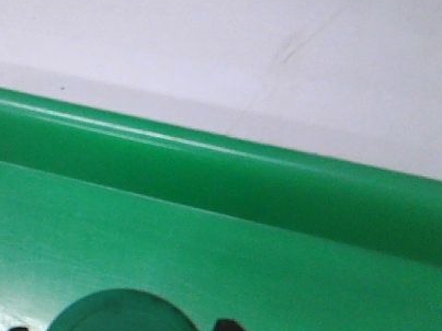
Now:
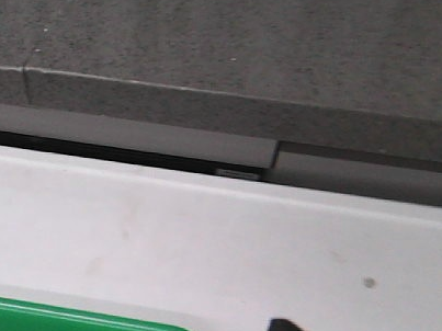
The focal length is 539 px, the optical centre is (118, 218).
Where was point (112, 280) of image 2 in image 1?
[331, 83]
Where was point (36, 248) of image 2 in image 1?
[173, 13]
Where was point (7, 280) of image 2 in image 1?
[119, 75]
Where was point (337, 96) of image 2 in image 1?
out of view
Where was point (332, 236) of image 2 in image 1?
out of view
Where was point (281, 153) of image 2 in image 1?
out of view
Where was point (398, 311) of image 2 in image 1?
out of view
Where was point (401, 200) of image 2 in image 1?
out of view
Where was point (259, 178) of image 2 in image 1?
out of view
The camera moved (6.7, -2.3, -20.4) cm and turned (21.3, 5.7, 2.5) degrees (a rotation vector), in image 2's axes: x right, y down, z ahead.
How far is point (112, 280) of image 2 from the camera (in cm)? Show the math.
Match in image 1: (331, 83)
Lens distortion: small
Without the rotation = (331, 83) rotated by (-21.3, -5.7, -2.5) degrees = (265, 280)
Disparity in x = 265 - 112 = 153 px
Pixels from centre = 265 - 118 = 147 px
Depth = (focal length * move right - pixels from centre * move ahead) / disparity = (539 * 6.7 - 147 * (-20.4)) / 153 = (3611.3 - (-2998.8)) / 153 = 6610.1 / 153 = 43.2 cm
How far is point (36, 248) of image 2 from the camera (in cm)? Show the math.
Match in image 1: (173, 13)
Lens distortion: small
Without the rotation = (173, 13) rotated by (-21.3, -5.7, -2.5) degrees = (113, 222)
Disparity in x = 113 - 36 = 77 px
Pixels from centre = 113 - 118 = -5 px
Depth = (focal length * move right - pixels from centre * move ahead) / disparity = (539 * 6.7 - (-5) * (-20.4)) / 77 = (3611.3 - 102) / 77 = 3509.3 / 77 = 45.6 cm
